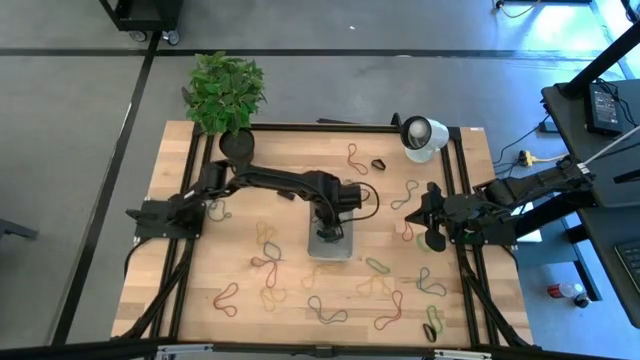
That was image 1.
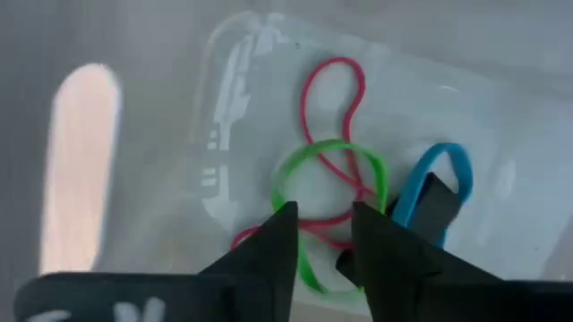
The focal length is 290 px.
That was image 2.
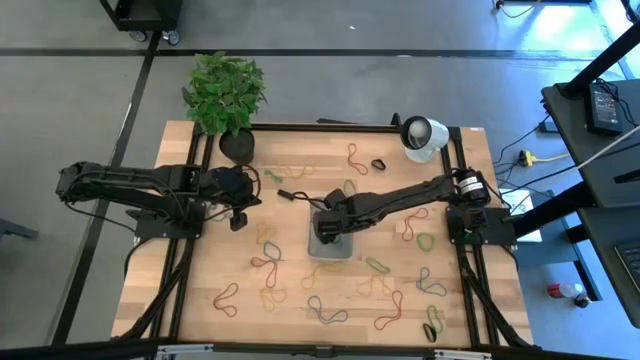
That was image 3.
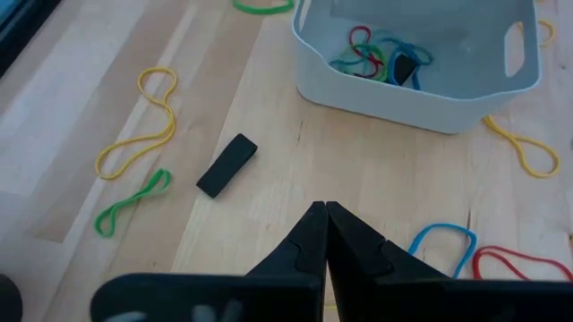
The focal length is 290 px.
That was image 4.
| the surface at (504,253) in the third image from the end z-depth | 5.4 inches. |
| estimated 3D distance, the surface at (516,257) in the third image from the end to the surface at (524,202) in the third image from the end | 1.1 inches. |
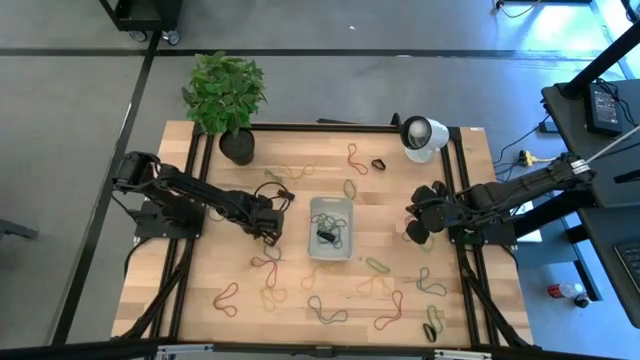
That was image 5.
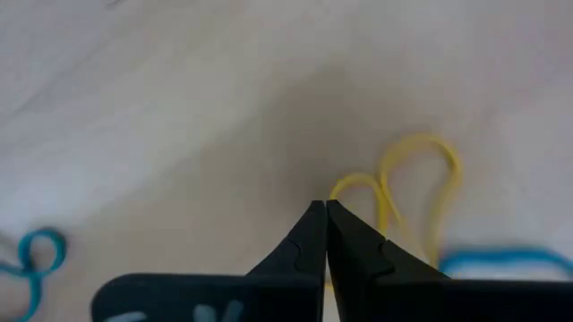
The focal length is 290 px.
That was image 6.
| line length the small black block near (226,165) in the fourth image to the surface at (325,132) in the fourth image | 3.9 inches. |
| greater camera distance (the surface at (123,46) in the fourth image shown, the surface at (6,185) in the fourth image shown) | The surface at (123,46) in the fourth image shown. |
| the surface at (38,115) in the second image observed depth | 4.7 inches. |
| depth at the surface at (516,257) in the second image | 5.4 inches. |
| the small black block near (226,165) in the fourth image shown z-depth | 9.9 inches. |
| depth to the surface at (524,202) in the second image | 5.1 inches. |
